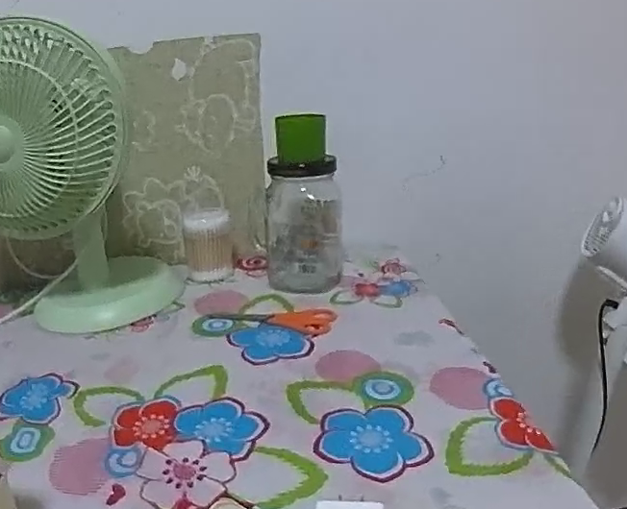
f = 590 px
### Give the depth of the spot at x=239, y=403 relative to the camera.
438 mm

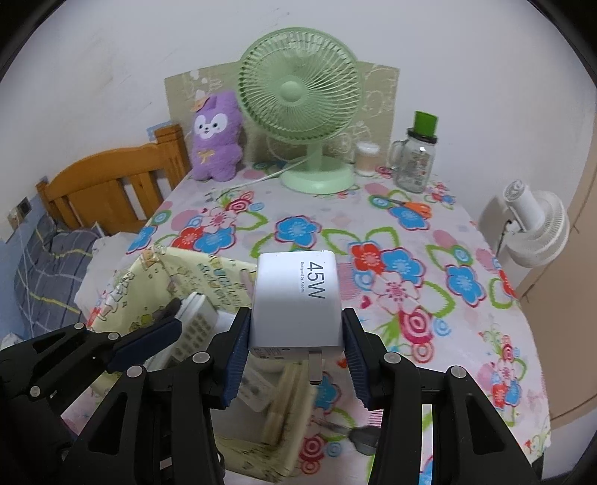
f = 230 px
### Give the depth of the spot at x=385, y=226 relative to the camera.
379 mm

